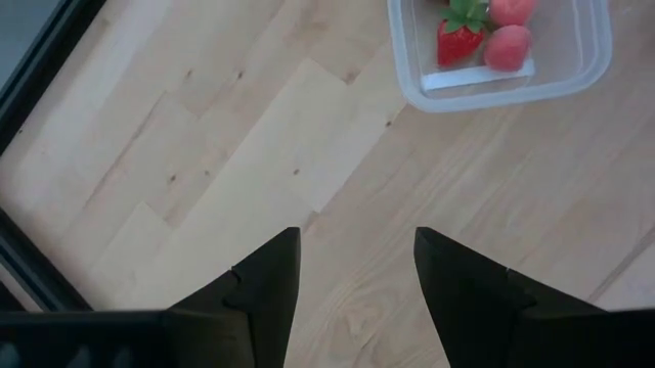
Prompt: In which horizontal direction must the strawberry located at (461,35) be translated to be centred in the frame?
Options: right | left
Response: left

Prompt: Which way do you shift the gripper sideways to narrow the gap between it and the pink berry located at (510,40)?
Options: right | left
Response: right

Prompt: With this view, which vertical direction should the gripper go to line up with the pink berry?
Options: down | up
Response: up

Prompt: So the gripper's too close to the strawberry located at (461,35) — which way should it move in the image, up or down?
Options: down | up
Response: down

